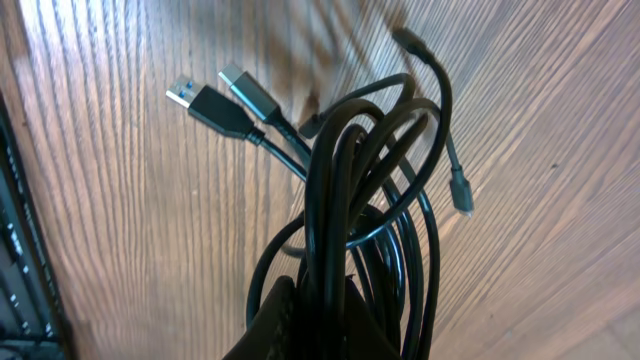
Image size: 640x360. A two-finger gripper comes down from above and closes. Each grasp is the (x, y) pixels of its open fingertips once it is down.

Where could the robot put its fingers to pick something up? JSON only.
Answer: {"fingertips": [[427, 189], [489, 182]]}

